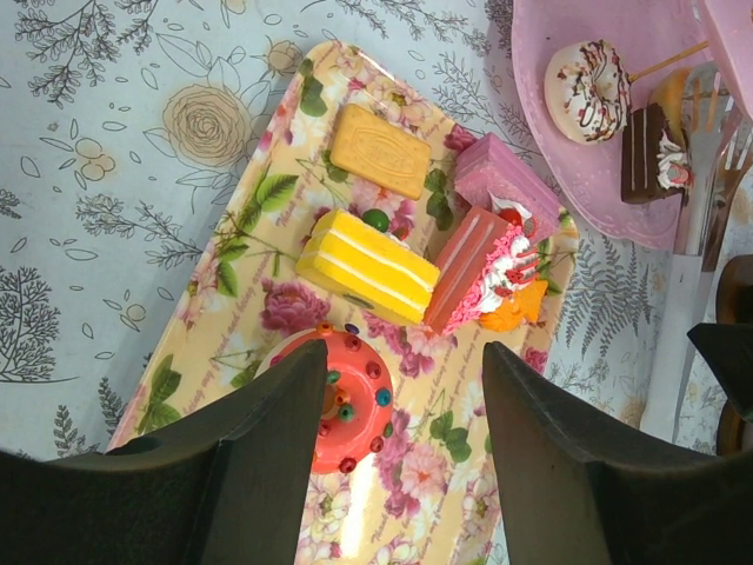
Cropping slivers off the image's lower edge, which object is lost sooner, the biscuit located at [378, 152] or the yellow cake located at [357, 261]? the yellow cake
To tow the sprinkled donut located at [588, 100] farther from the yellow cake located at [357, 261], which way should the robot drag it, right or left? right
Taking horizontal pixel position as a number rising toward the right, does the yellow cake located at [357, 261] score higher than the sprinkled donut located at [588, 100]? no
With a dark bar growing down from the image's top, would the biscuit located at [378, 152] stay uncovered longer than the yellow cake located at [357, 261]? no
